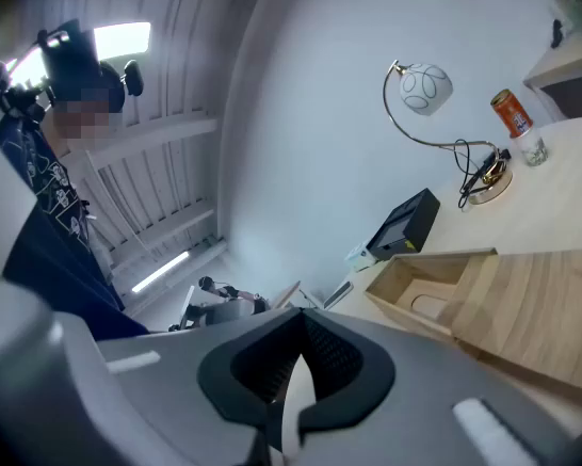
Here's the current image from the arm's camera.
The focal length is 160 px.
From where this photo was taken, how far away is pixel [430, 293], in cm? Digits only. 23.7
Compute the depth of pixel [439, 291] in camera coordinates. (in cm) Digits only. 21.8
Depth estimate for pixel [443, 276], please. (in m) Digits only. 0.214
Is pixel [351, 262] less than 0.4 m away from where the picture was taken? no
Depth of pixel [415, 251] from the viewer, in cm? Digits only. 38.1
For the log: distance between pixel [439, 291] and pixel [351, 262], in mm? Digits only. 455
